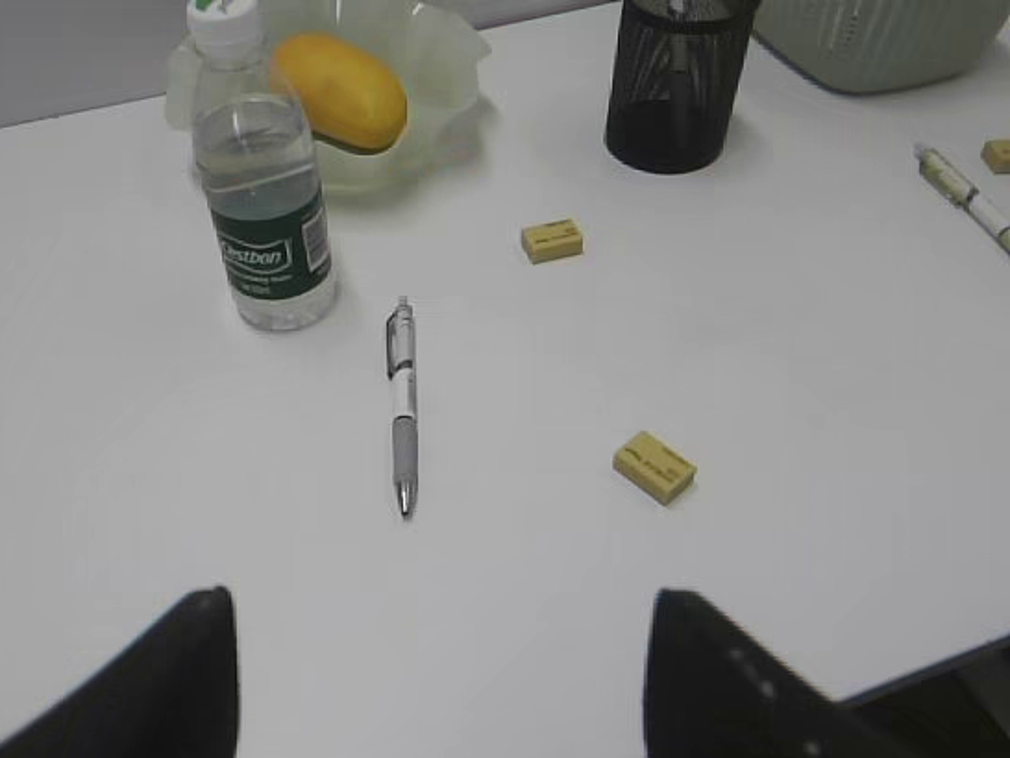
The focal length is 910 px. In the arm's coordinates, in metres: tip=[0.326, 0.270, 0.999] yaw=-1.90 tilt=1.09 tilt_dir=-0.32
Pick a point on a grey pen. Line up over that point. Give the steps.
Grey pen: at (404, 405)
Spot straight below the gripper: below the picture
Error right in the picture ≈ -0.016 m
Error up in the picture ≈ 0.249 m
Picture right, in the arm's axes = (cos(yaw), sin(yaw)) = (cos(-1.90), sin(-1.90)) = (-0.323, -0.946)
Picture up, in the arm's axes = (-sin(yaw), cos(yaw)) = (0.946, -0.323)
Move = error right × picture right + error up × picture up = -0.016 × (-0.323, -0.946) + 0.249 × (0.946, -0.323) = (0.241, -0.065) m
Target = tip + move = (0.326, 0.270) + (0.241, -0.065) = (0.567, 0.205) m
Distance to move = √(0.241² + (-0.065)²) = 0.250 m
Already lined up (within 0.02 m)? 0.250 ≥ 0.02, so no
